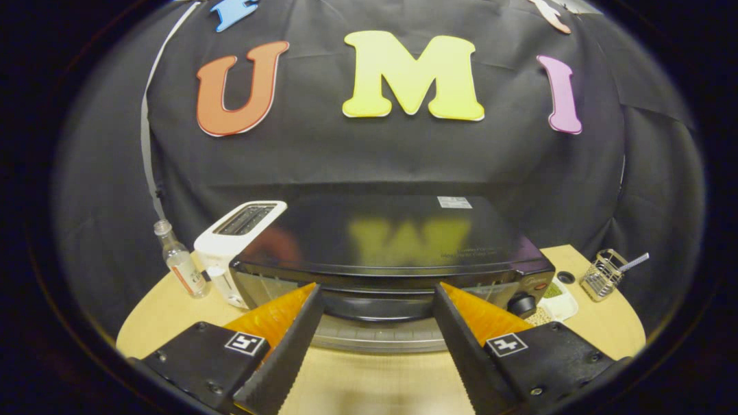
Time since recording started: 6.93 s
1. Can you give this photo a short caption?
A fisheye view of a gripper reaching towards a black appliance, with colourful letters on a dark cloth behind it.
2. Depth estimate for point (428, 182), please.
0.514 metres
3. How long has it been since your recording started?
It has been 6.93 seconds since the recording started.
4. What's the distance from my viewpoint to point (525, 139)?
0.456 metres
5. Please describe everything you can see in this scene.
My two gripper fingers, with orange inner parts and black-and-white markers, point towards a shiny black box-shaped appliance on a light wooden table. A clear bottle and a white device with a dark panel are on the left, and a small wire basket with something sticking out of it is on the right. Behind them hangs a black cloth with colourful letters, including a red U, a yellow M and a purple I.
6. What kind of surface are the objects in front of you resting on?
They are resting on a light wooden tabletop.
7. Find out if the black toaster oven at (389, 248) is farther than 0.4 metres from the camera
No
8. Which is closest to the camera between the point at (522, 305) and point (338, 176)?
The point at (522, 305)
